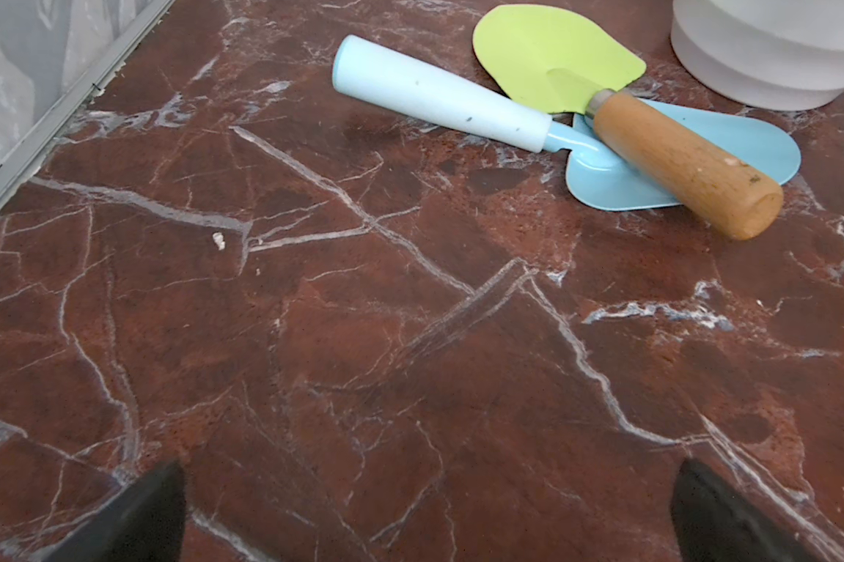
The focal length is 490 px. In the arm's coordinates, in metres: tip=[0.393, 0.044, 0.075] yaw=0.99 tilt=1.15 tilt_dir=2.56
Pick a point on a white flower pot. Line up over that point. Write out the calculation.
White flower pot: at (784, 20)
Going straight down, the gripper lands at: (424, 547)
Gap right in the picture ~ 0.154 m
Gap up in the picture ~ 0.168 m
Picture right, in the arm's axes = (cos(yaw), sin(yaw)) = (cos(0.99), sin(0.99)) = (0.549, 0.836)
Picture up, in the arm's axes = (-sin(yaw), cos(yaw)) = (-0.836, 0.549)
Move = gap right * picture right + gap up * picture up = 0.154 * (0.549, 0.836) + 0.168 * (-0.836, 0.549) = (-0.056, 0.221) m
Goal = tip + move = (0.393, 0.044) + (-0.056, 0.221) = (0.337, 0.265) m
Length of the move = sqrt((-0.056)**2 + 0.221**2) = 0.228 m
Lined up already (within 0.02 m)? 0.228 >= 0.02, so no
